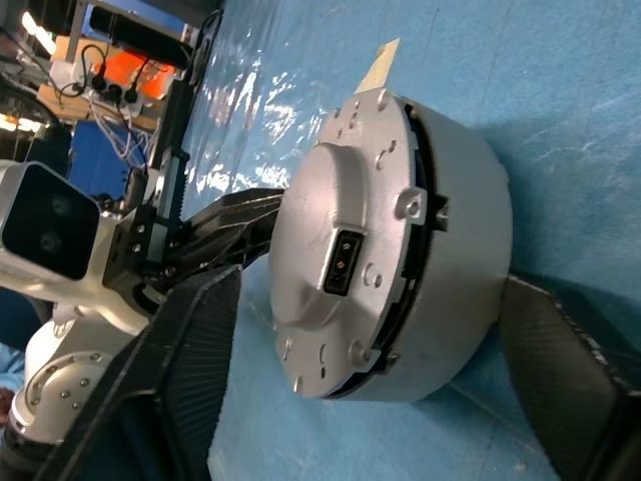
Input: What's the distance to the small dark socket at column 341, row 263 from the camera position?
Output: 9.4 centimeters
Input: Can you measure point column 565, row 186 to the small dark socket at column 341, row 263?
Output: 6.1 centimeters
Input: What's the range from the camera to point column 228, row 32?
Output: 60.7 centimeters
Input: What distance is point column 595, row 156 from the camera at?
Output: 9.5 centimeters
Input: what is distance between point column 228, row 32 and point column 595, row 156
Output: 62.5 centimeters
